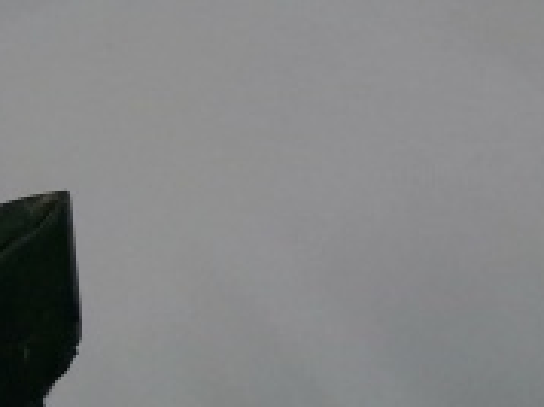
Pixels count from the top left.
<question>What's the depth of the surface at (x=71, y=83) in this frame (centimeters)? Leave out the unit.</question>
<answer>29.5</answer>
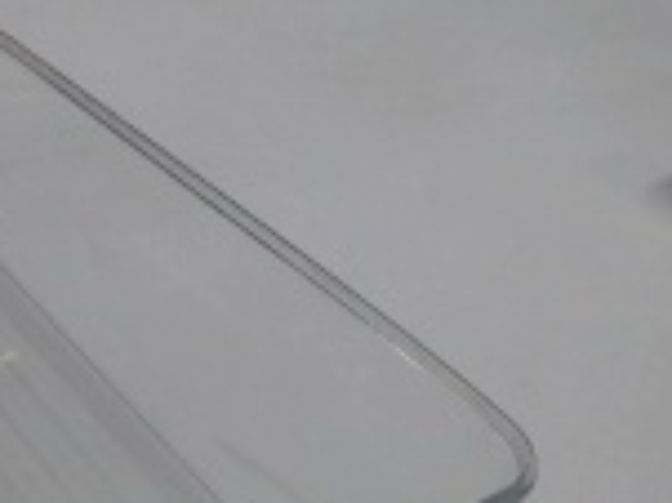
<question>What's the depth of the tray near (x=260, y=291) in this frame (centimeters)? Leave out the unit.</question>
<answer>20.4</answer>
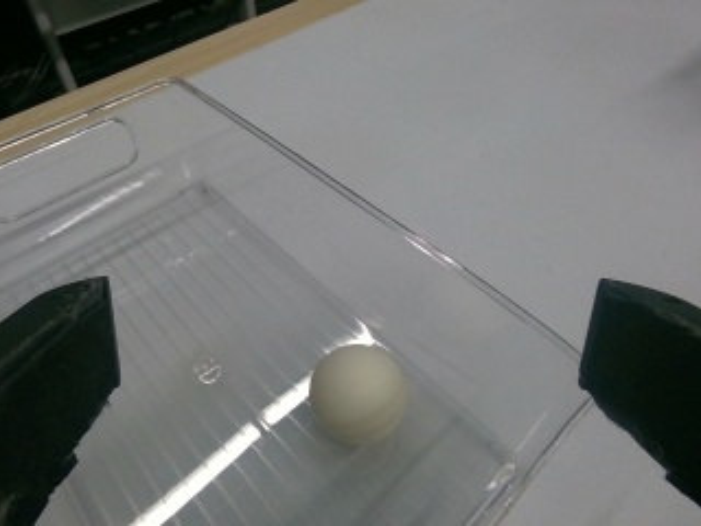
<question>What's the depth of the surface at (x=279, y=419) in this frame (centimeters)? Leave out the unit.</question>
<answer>22.1</answer>
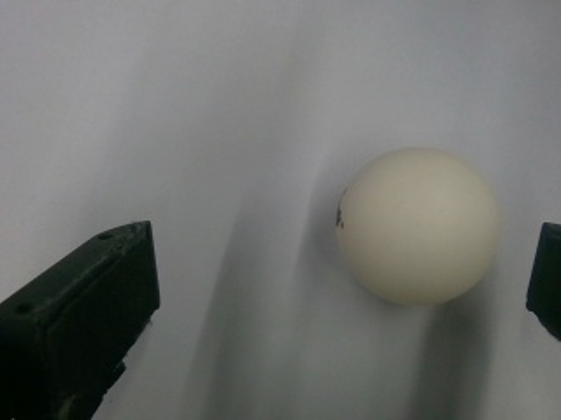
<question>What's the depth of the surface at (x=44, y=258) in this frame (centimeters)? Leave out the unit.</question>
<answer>13.8</answer>
